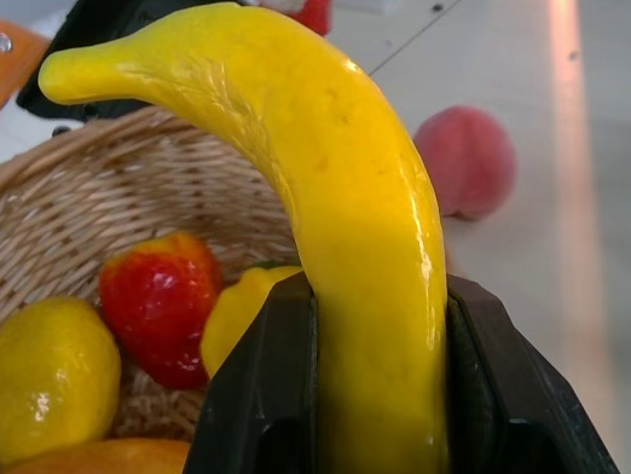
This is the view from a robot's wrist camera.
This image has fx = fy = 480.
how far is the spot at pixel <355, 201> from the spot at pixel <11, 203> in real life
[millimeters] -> approximately 189 mm
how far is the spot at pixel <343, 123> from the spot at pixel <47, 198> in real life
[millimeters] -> approximately 185 mm
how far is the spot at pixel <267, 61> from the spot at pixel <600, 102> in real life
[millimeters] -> approximately 380 mm
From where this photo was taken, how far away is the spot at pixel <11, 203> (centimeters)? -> approximately 20.7 cm
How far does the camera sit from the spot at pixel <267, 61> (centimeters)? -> approximately 9.0 cm
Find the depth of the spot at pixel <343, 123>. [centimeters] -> approximately 8.2 cm
